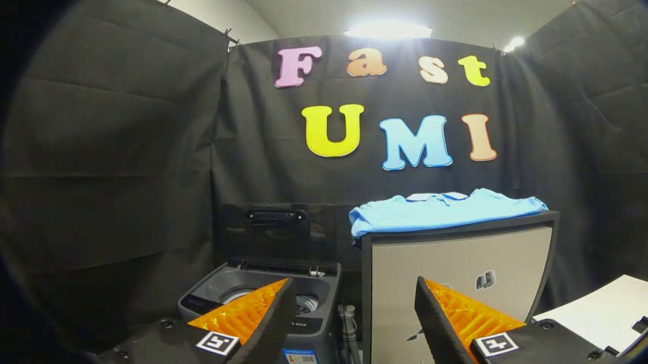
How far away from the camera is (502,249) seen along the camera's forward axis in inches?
12.72

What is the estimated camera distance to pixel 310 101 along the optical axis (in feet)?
4.181

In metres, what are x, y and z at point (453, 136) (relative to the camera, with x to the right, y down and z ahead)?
(0.645, -0.272, 1.107)

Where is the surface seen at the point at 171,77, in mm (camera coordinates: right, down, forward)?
(-768, -570, 922)

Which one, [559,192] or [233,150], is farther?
[233,150]

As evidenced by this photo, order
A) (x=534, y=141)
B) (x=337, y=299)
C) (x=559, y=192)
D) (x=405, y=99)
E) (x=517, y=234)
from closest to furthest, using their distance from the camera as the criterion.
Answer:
(x=517, y=234)
(x=337, y=299)
(x=559, y=192)
(x=534, y=141)
(x=405, y=99)

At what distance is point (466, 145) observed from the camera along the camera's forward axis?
1.086 metres

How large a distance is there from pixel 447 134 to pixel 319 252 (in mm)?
929

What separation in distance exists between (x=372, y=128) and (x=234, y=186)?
0.767 metres

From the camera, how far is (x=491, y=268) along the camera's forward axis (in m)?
0.328

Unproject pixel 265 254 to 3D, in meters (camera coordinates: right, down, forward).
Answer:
(-0.180, 0.244, 0.693)

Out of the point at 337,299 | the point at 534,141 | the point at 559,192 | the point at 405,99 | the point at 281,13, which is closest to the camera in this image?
the point at 337,299

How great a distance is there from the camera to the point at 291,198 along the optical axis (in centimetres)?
120.9

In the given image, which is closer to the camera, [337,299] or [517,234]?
[517,234]

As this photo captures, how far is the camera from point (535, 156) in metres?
0.862

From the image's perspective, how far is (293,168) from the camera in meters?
1.231

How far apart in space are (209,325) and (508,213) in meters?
0.441

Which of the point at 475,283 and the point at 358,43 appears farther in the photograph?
the point at 358,43

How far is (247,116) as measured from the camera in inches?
48.30

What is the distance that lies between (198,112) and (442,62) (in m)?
1.402

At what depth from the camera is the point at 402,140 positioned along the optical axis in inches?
46.20

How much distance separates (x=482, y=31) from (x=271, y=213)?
331.2 cm

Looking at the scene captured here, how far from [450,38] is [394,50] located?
2.037 metres
